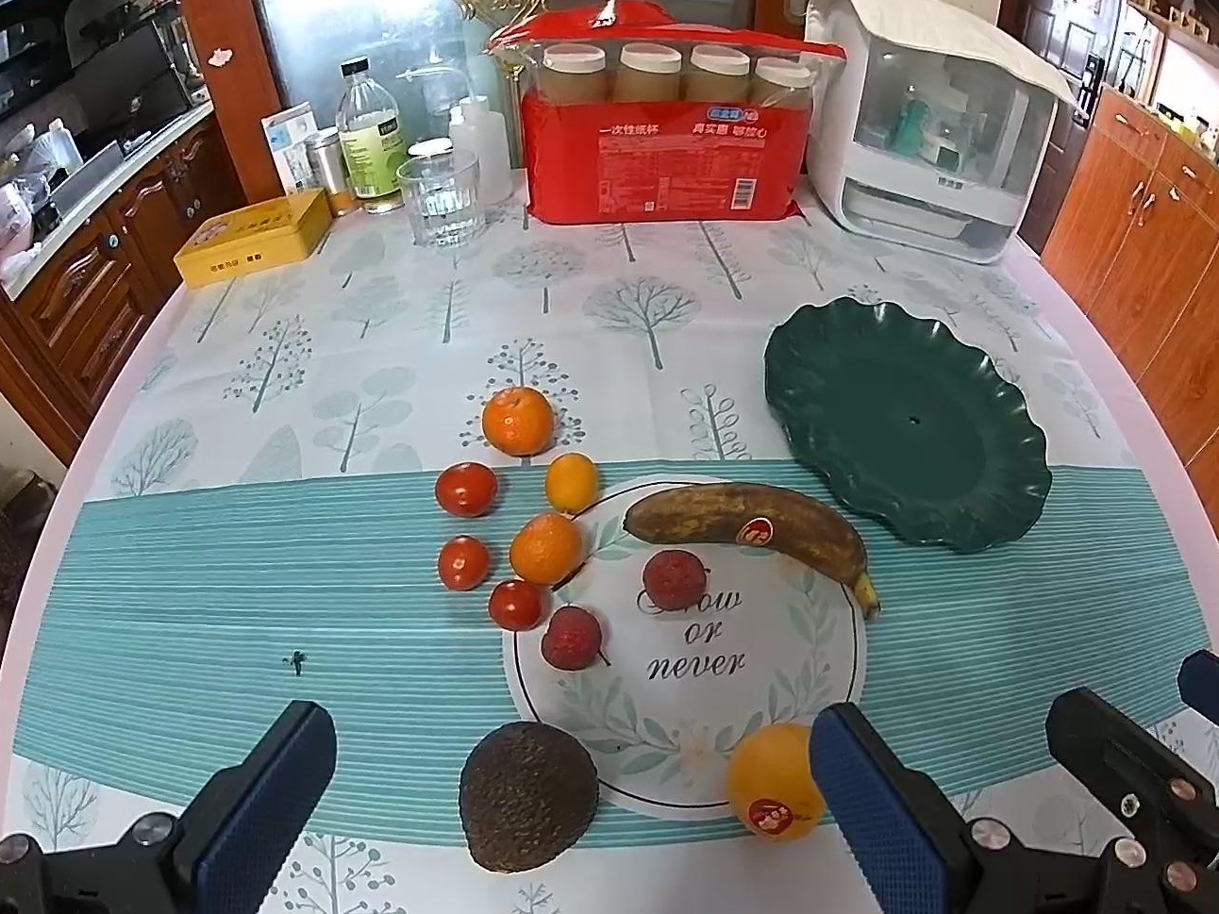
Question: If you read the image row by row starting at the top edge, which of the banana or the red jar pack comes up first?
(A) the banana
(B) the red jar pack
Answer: B

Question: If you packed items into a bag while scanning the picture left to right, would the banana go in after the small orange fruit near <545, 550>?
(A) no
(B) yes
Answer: B

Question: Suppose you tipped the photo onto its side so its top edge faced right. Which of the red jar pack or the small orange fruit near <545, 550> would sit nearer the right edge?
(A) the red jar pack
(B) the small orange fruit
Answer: A

